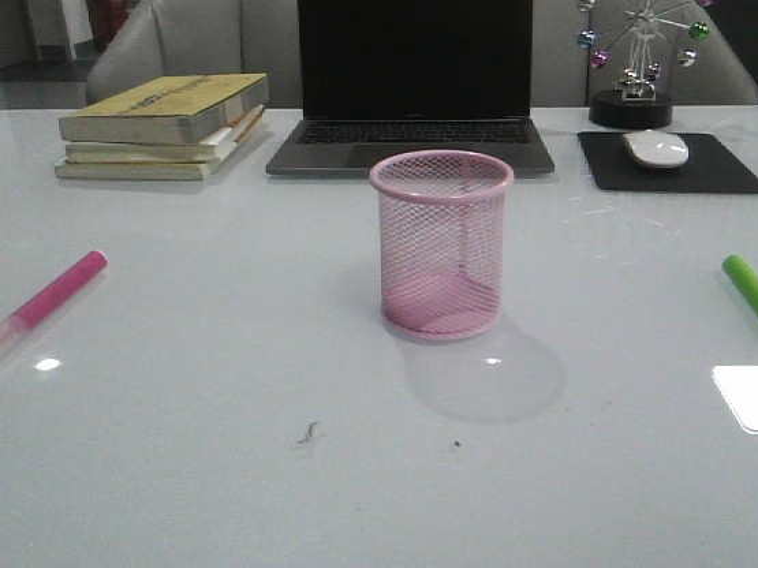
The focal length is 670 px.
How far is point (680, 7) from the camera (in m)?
1.105
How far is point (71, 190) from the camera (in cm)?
69.4
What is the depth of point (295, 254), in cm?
54.0
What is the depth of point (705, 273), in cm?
50.8
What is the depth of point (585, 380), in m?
0.388
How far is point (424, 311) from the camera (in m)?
0.413
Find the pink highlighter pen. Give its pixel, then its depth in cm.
(96, 261), 50.0 cm
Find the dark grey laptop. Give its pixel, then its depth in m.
(400, 52), 0.868 m
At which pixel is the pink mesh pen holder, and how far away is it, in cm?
(443, 212), 38.5 cm
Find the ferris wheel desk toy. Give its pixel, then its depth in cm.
(642, 8), 85.2 cm
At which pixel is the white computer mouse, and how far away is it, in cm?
(649, 149), 70.5 cm
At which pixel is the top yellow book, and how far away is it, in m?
(191, 109), 0.719 m
